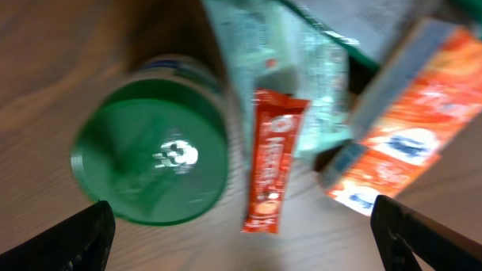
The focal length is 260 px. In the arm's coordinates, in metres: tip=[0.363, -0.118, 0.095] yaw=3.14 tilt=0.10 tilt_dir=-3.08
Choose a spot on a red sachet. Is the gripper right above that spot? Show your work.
Red sachet: at (280, 108)
Where the gripper would land: (233, 184)
Offset right in the image ≈ 0.033 m
Offset up in the image ≈ 0.017 m
Image right, in the arm's axes = (cos(yaw), sin(yaw)) = (cos(3.14), sin(3.14)) = (-1.000, 0.002)
Image up, in the arm's axes = (-sin(yaw), cos(yaw)) = (-0.002, -1.000)
Move = offset right × image right + offset up × image up = 0.033 × (-1.000, 0.002) + 0.017 × (-0.002, -1.000) = (-0.033, -0.017) m
New position = tip + move = (0.363, -0.118) + (-0.033, -0.017) = (0.330, -0.135) m
Length of the move = √((-0.033)² + (-0.017)²) = 0.037 m
Lined up (within 0.02 m)? 0.037 ≥ 0.02, so no
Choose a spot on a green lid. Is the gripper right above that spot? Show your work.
Green lid: at (149, 154)
Where the gripper would land: (233, 184)
Offset right in the image ≈ -0.034 m
Offset up in the image ≈ 0.017 m
Image right, in the arm's axes = (cos(yaw), sin(yaw)) = (cos(3.14), sin(3.14)) = (-1.000, 0.002)
Image up, in the arm's axes = (-sin(yaw), cos(yaw)) = (-0.002, -1.000)
Move = offset right × image right + offset up × image up = -0.034 × (-1.000, 0.002) + 0.017 × (-0.002, -1.000) = (0.034, -0.017) m
New position = tip + move = (0.363, -0.118) + (0.034, -0.017) = (0.397, -0.135) m
Length of the move = √(0.034² + (-0.017)²) = 0.038 m
Lined up (within 0.02 m)? 0.038 ≥ 0.02, so no
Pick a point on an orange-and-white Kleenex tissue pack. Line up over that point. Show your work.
Orange-and-white Kleenex tissue pack: at (429, 92)
Where the gripper would land: (233, 184)
Offset right in the image ≈ 0.116 m
Offset up in the image ≈ 0.029 m
Image right, in the arm's axes = (cos(yaw), sin(yaw)) = (cos(3.14), sin(3.14)) = (-1.000, 0.002)
Image up, in the arm's axes = (-sin(yaw), cos(yaw)) = (-0.002, -1.000)
Move = offset right × image right + offset up × image up = 0.116 × (-1.000, 0.002) + 0.029 × (-0.002, -1.000) = (-0.116, -0.029) m
New position = tip + move = (0.363, -0.118) + (-0.116, -0.029) = (0.247, -0.147) m
Length of the move = √((-0.116)² + (-0.029)²) = 0.120 m
Lined up before the move (within 0.02 m)? 0.120 ≥ 0.02, so no
